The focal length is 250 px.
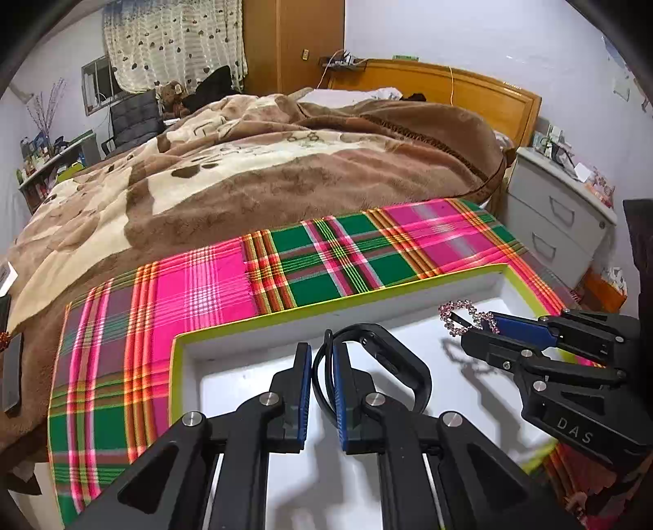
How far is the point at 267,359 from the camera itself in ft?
0.54

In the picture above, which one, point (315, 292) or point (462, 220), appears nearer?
point (315, 292)

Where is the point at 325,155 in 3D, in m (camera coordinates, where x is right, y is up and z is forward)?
(0.004, 0.326, 0.575)

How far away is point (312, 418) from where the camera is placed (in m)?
0.14

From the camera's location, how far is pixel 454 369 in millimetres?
157

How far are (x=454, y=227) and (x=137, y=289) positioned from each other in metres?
0.38

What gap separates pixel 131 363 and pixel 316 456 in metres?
0.16

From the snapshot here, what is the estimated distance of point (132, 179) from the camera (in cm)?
51.3

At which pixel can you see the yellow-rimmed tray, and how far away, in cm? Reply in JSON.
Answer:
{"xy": [408, 287], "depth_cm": 17.4}

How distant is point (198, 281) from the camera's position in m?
0.21

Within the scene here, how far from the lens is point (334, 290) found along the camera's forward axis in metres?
0.21

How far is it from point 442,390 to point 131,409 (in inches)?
8.85

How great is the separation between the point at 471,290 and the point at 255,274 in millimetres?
194

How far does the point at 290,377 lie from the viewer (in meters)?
0.09

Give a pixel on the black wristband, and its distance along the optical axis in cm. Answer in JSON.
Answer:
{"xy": [391, 366], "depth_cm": 12.6}

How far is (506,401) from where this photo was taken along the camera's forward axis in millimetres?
135

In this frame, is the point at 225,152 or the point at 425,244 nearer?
the point at 425,244

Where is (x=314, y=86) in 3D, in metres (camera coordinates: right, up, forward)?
(-0.068, 1.466, 1.425)

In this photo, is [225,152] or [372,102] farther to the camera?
[372,102]
